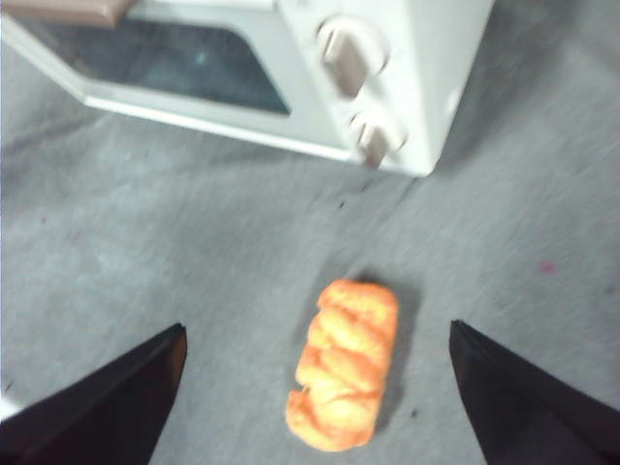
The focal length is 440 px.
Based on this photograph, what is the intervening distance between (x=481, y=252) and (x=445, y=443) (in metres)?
0.130

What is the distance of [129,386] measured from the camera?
9.1 centimetres

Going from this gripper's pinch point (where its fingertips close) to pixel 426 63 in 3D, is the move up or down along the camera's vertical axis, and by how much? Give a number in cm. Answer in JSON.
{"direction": "up", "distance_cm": 11.4}

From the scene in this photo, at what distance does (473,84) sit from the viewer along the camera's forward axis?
0.365m

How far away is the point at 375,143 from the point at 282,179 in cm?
13.3

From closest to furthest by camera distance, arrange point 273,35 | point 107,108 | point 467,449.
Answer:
1. point 273,35
2. point 467,449
3. point 107,108

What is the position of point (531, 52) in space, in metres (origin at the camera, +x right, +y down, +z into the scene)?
(0.175, -0.147, 0.360)

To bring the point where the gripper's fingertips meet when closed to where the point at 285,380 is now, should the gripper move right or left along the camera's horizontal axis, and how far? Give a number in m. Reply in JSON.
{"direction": "left", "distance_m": 0.025}

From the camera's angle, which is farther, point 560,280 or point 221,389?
point 221,389

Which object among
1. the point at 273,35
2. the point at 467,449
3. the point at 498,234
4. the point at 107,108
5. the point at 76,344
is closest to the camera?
the point at 273,35

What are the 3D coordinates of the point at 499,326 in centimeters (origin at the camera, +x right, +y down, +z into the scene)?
(12.1, 6.4, 29.3)

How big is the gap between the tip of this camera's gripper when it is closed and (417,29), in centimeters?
14.5

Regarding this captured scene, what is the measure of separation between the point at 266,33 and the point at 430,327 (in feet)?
0.708

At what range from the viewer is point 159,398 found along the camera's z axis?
0.105 m

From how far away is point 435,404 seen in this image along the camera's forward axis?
288 millimetres

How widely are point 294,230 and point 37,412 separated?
0.952 feet

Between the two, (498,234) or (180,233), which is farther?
(180,233)

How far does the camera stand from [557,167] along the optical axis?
32.0 centimetres

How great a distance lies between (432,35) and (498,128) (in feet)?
0.504

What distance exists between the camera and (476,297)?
0.304 m

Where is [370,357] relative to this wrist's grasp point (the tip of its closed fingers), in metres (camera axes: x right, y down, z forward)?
(0.032, 0.051, 0.154)

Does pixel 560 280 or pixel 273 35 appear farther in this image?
pixel 560 280

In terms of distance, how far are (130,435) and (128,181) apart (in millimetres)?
386

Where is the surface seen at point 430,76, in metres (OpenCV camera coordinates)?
(0.060, -0.083, 0.235)

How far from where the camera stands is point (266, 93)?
11.90 inches

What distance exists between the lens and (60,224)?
44.2 cm

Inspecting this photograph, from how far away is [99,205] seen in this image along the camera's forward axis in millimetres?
436
